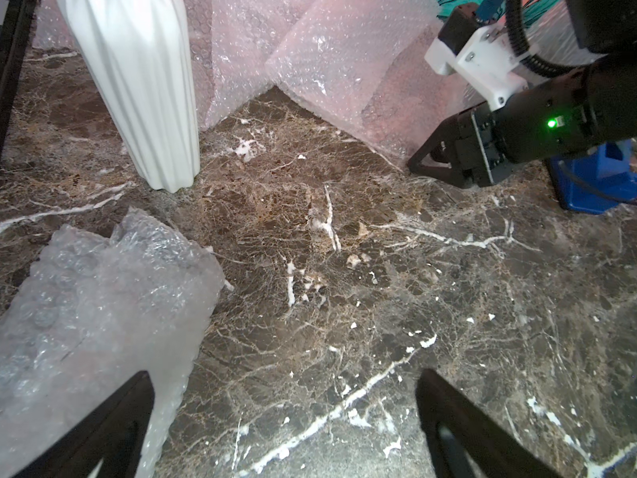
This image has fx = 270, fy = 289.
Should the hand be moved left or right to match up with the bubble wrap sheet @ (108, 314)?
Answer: Relative to my fingers, the bubble wrap sheet @ (108, 314) is on my left.
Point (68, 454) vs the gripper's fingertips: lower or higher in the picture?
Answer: Point (68, 454) is lower in the picture.
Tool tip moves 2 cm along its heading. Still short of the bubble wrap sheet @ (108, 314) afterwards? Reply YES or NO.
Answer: YES
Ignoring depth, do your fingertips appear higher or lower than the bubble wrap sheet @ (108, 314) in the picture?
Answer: In the picture, the fingertips appear lower than the bubble wrap sheet @ (108, 314).
